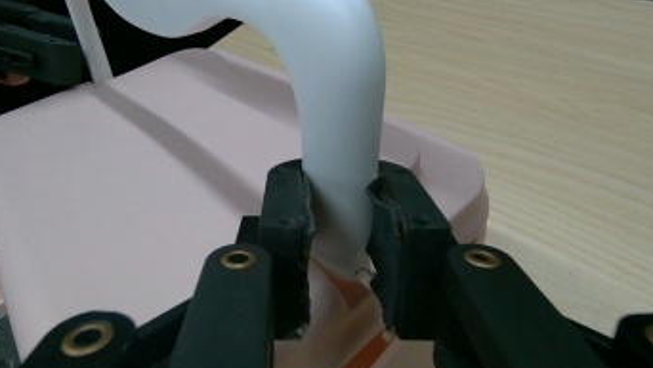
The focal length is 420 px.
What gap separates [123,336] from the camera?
5.8 centimetres

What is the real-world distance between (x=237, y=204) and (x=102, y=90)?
0.468 feet

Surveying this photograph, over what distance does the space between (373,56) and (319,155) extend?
0.079 ft

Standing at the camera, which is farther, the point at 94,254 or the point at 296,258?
the point at 94,254

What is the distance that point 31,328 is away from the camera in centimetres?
9.6

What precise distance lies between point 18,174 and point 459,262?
0.188 metres

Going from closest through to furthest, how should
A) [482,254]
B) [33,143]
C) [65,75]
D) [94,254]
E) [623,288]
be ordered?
1. [482,254]
2. [94,254]
3. [33,143]
4. [65,75]
5. [623,288]

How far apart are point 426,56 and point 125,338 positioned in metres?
0.447

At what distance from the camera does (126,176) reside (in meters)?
0.168

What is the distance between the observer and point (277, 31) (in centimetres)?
8.5

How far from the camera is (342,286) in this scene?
10.8cm

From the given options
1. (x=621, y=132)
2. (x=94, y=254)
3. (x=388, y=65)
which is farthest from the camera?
(x=388, y=65)

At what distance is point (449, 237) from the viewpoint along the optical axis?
76mm

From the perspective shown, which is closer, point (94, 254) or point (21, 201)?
point (94, 254)

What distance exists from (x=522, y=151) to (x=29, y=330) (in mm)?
337

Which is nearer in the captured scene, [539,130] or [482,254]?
[482,254]

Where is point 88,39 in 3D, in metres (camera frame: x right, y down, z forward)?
(-0.131, -0.080, 0.217)

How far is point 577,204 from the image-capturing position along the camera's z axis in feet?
0.975

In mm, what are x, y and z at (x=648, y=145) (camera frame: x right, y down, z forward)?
(234, -28, 314)

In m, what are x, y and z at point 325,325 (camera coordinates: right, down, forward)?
(0.000, 0.033, 0.099)

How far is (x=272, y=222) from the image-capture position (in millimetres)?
76

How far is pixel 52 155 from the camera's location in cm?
18.2
